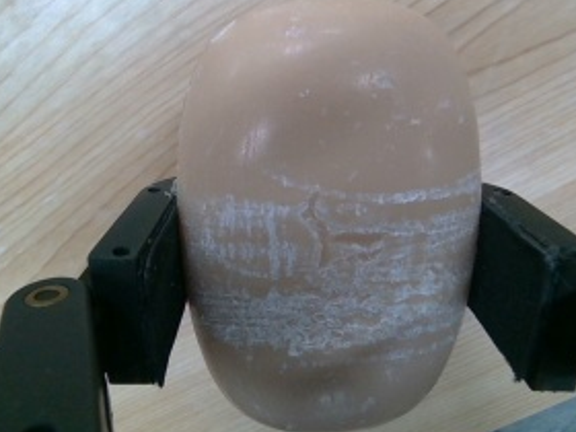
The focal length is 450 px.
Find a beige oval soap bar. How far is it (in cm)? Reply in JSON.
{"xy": [330, 163], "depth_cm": 6.7}
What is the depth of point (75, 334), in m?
0.060
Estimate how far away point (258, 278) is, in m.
0.072
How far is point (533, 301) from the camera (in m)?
0.070
